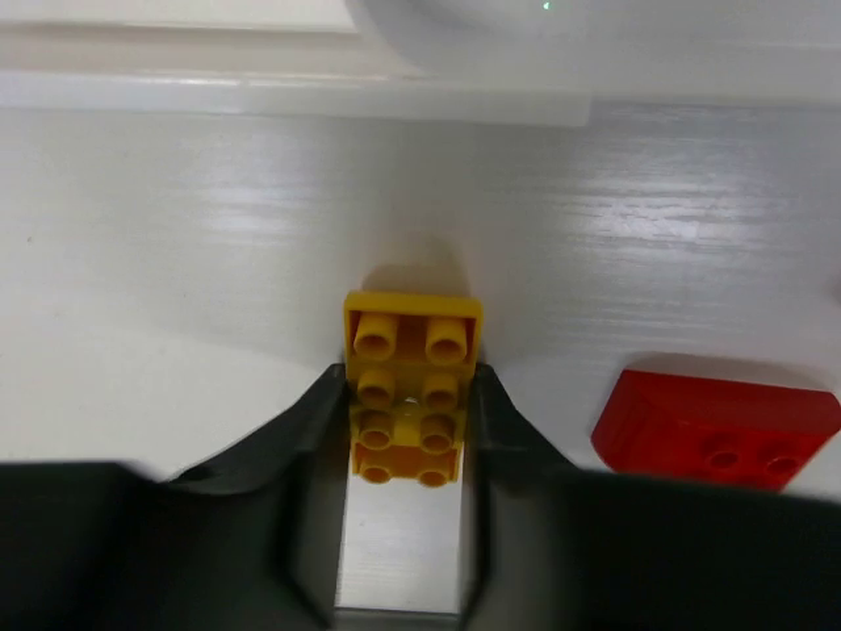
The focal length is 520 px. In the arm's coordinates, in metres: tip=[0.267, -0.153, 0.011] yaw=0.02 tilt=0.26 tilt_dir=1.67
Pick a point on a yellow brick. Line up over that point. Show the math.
Yellow brick: pixel (410, 381)
Where the gripper would land: (399, 377)
Gap right in the image ~ 0.004 m
Gap up in the image ~ 0.011 m
Image right, in the arm's axes = (cos(yaw), sin(yaw)) = (cos(0.02), sin(0.02)) = (1.000, 0.020)
Image up, in the arm's axes = (-sin(yaw), cos(yaw)) = (-0.020, 1.000)
Move = gap right * image right + gap up * image up = 0.004 * (1.000, 0.020) + 0.011 * (-0.020, 1.000) = (0.004, 0.011) m
Goal = tip + move = (0.267, -0.153) + (0.004, 0.011) = (0.271, -0.142) m
Length of the move = sqrt(0.004**2 + 0.011**2) = 0.012 m
Lined up to begin with (within 0.02 m)? 0.012 < 0.02, so yes
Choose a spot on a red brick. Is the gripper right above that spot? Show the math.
Red brick: pixel (716, 426)
Where the gripper would land: (399, 377)
Gap right in the image ~ 0.084 m
Gap up in the image ~ 0.000 m
Image right, in the arm's axes = (cos(yaw), sin(yaw)) = (cos(0.02), sin(0.02)) = (1.000, 0.020)
Image up, in the arm's axes = (-sin(yaw), cos(yaw)) = (-0.020, 1.000)
Move = gap right * image right + gap up * image up = 0.084 * (1.000, 0.020) + 0.000 * (-0.020, 1.000) = (0.084, 0.002) m
Goal = tip + move = (0.267, -0.153) + (0.084, 0.002) = (0.351, -0.151) m
Length of the move = sqrt(0.084**2 + 0.002**2) = 0.084 m
Lined up (within 0.02 m)? 0.084 >= 0.02, so no
